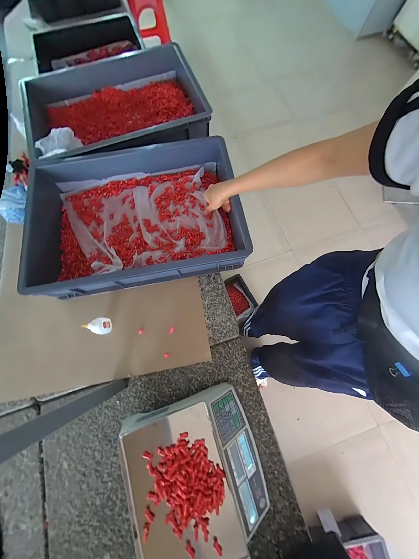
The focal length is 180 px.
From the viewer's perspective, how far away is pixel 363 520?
3.468ft

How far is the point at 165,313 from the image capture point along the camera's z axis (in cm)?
56.1

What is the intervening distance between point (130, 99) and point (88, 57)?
512 millimetres

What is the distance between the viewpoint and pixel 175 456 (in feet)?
1.27

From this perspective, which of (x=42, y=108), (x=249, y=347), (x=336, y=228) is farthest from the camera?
(x=336, y=228)

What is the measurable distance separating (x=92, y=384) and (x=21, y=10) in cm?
212.3

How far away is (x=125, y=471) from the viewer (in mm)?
383

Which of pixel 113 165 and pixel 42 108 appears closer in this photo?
pixel 113 165

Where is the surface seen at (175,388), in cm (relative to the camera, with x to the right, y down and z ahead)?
(-9.8, 31.5, 53.0)

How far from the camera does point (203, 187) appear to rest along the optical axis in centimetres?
66.1

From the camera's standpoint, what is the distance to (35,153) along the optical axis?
0.60 metres

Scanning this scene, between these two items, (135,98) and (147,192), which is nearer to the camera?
(147,192)

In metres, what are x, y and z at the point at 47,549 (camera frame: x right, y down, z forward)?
(-0.391, 0.651, 0.444)

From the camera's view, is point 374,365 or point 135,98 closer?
point 374,365

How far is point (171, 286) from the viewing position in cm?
57.6

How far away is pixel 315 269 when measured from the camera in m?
0.43

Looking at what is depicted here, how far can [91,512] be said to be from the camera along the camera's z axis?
0.46 m

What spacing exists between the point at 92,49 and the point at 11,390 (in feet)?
5.12

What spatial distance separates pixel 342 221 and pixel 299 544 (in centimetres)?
178.5

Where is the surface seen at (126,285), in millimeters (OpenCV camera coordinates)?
(-262, 17, 579)

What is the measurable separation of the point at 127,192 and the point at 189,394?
0.69m

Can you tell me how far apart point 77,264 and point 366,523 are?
6.601 ft

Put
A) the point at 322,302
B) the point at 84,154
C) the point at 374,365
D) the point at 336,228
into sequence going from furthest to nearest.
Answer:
the point at 336,228 → the point at 84,154 → the point at 322,302 → the point at 374,365
